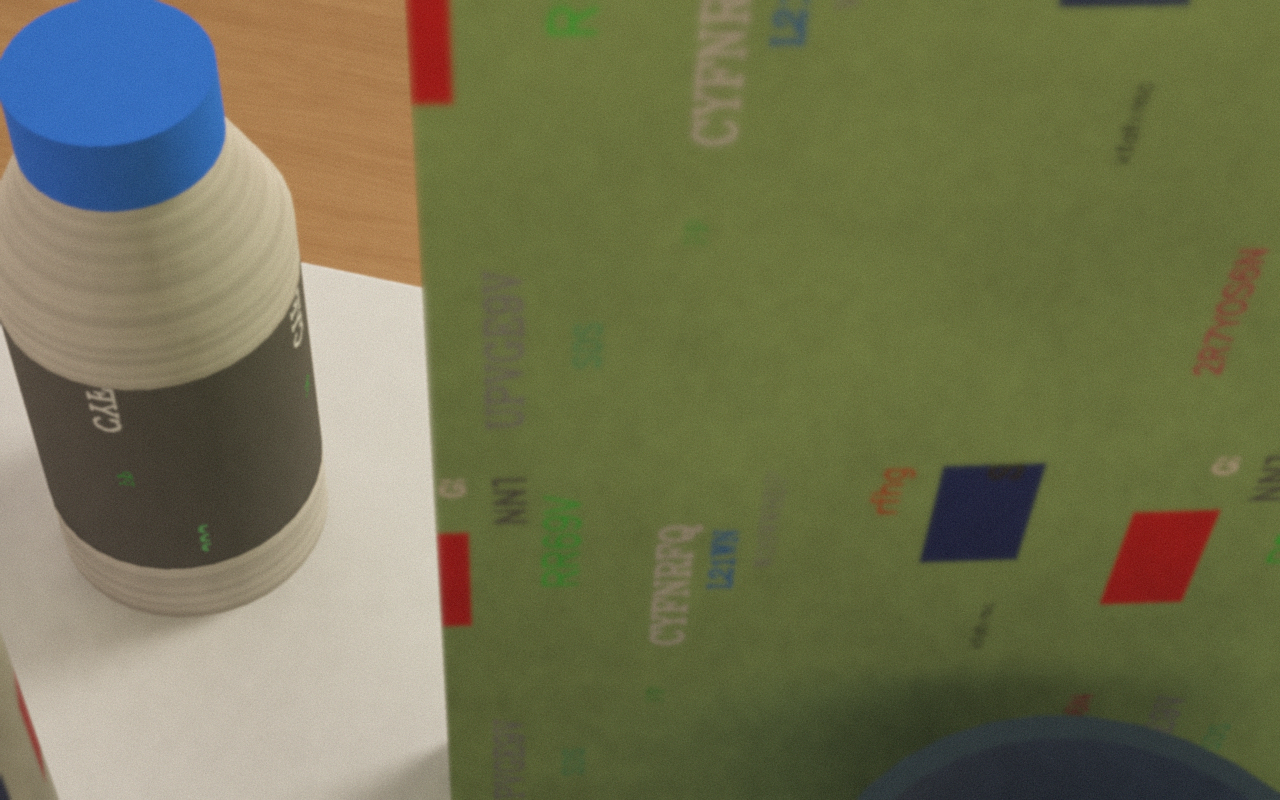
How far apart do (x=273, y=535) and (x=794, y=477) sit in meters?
0.16

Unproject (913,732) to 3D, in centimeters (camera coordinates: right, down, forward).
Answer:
(3.4, 4.1, 27.3)

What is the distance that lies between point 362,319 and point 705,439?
206 mm

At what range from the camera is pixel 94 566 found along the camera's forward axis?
37.3 cm

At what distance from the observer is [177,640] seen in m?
0.38

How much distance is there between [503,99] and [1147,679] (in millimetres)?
124

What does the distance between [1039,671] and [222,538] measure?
15.2 centimetres

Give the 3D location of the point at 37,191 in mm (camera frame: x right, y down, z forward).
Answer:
(-85, -29, 314)

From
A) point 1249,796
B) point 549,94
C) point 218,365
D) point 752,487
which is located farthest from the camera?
point 218,365

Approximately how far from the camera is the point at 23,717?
265 mm

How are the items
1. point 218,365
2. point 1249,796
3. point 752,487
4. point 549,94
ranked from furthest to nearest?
point 218,365
point 1249,796
point 752,487
point 549,94

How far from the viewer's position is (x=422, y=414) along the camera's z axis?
0.41m

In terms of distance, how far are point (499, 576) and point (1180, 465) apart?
0.07m

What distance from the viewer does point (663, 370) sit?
21.4 centimetres

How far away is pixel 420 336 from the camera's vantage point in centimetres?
41.8

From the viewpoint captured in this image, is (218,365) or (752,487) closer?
(752,487)

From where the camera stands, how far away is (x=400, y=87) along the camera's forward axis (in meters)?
1.60

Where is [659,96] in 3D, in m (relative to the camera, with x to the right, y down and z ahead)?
(0.002, -0.025, 0.185)

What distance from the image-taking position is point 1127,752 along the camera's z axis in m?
0.26

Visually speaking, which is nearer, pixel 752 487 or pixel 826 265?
pixel 826 265

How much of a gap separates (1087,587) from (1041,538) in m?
0.01

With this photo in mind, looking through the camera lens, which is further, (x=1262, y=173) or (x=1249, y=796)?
(x=1249, y=796)

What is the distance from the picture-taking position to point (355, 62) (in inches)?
63.52
